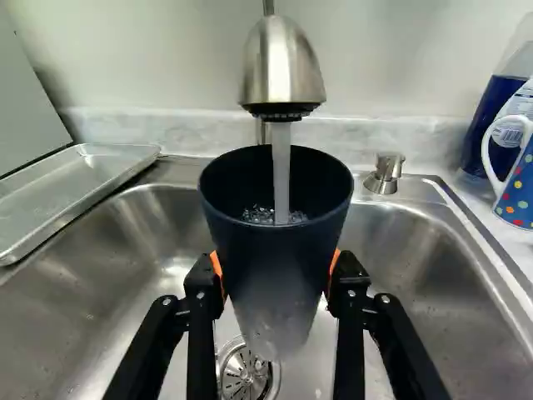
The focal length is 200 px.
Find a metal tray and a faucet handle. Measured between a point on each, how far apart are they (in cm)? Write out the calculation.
Metal tray: at (79, 187), depth ~ 35.6 cm
Faucet handle: at (386, 174), depth ~ 32.3 cm
Gap across the image ~ 53.3 cm
Depth gap = 35.6 - 32.3 = 3.3 cm
Total distance = sqrt(gap across the image**2 + depth gap**2) = sqrt(53.3**2 + 3.3**2) = 53.4 cm
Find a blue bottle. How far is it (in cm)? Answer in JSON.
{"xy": [490, 116], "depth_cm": 27.5}
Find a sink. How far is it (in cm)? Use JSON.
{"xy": [159, 242], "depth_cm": 41.7}
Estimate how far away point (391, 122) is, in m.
0.36
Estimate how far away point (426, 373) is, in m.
0.08
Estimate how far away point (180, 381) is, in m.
0.32
